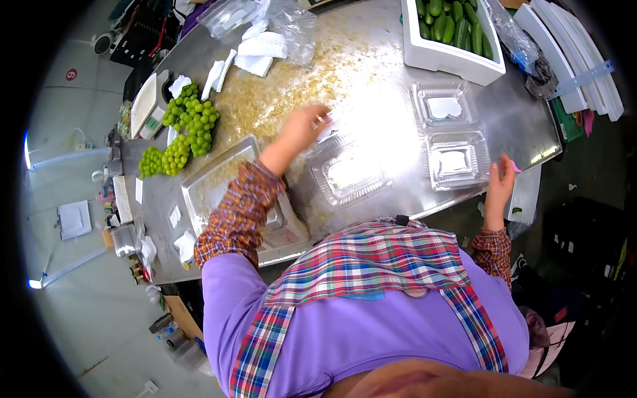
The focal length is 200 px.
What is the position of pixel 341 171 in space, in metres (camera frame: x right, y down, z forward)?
(0.030, -0.080, 0.530)

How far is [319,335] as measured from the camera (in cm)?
16.8

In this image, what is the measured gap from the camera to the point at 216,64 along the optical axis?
0.502 m

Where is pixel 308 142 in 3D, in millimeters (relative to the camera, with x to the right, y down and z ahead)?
(-39, -110, 366)

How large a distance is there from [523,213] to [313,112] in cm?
123.9

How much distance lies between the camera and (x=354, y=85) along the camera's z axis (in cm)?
48.7

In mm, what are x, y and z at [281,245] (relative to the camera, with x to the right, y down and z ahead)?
(-141, 129, 572)

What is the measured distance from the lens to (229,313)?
183mm

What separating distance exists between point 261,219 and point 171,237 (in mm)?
736

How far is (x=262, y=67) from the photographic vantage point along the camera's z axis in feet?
1.659

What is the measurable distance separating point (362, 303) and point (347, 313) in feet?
0.064

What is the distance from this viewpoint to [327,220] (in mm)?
557

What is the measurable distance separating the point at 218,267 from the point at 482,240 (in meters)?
0.497

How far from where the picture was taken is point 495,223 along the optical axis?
31.5 centimetres

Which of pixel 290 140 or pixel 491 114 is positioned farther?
pixel 491 114

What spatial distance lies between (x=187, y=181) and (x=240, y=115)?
26.8 cm

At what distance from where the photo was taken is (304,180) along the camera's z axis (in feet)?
1.829

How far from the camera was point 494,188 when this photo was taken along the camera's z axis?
31.7cm

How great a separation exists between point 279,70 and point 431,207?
597 millimetres
